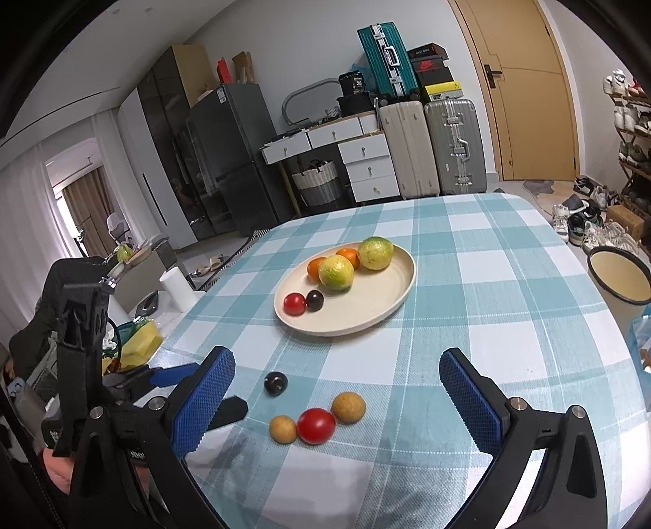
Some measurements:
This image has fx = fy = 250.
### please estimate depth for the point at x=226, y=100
Around 59.7 inches

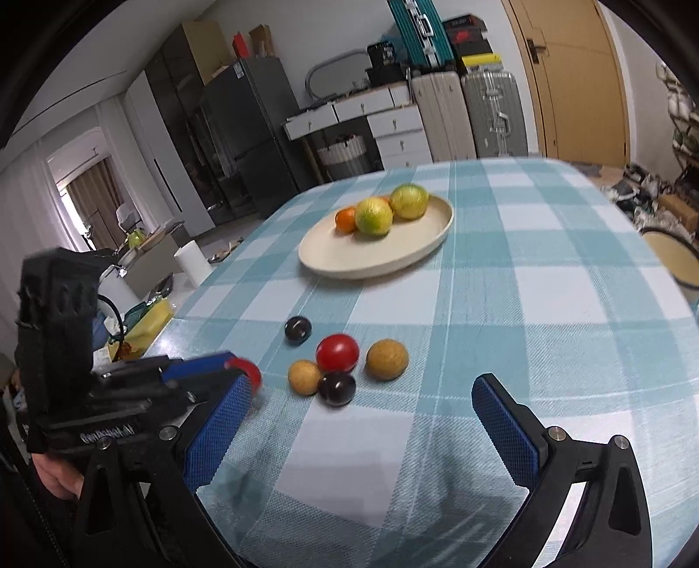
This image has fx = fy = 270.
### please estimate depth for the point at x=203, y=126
Around 72.1 inches

